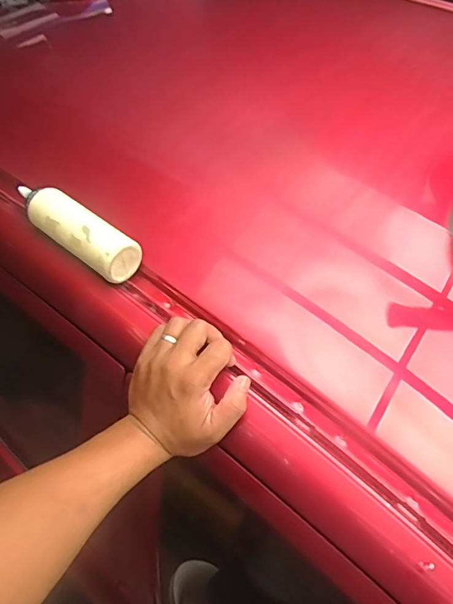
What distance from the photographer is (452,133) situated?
65.6 centimetres

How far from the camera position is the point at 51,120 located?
678 mm

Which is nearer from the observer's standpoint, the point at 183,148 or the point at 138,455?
the point at 138,455

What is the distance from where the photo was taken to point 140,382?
448mm

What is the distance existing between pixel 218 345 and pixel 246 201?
225 mm

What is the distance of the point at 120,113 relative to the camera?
63.6 cm

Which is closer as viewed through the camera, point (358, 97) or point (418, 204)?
point (418, 204)

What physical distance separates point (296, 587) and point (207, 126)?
2.302ft

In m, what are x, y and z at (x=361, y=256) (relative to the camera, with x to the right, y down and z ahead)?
(0.157, -0.053, 0.523)

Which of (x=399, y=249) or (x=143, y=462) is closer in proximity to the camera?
(x=143, y=462)

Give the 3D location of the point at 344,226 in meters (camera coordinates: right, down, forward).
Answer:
(0.144, -0.092, 0.547)

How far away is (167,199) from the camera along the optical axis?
57.8 cm

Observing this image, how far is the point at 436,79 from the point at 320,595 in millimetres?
837

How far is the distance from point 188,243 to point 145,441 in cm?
24.1

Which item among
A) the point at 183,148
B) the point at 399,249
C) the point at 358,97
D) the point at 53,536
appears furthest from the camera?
the point at 358,97

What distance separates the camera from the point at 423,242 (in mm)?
546

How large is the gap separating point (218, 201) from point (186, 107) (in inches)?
7.49

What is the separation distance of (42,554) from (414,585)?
29.9cm

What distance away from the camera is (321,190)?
22.88 inches

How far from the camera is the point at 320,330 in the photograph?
482 millimetres

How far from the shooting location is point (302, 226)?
547 mm

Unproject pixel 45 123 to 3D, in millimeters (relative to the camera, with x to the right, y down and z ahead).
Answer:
(-275, -272, 682)

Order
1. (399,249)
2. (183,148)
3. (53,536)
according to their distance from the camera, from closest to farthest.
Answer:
(53,536)
(399,249)
(183,148)
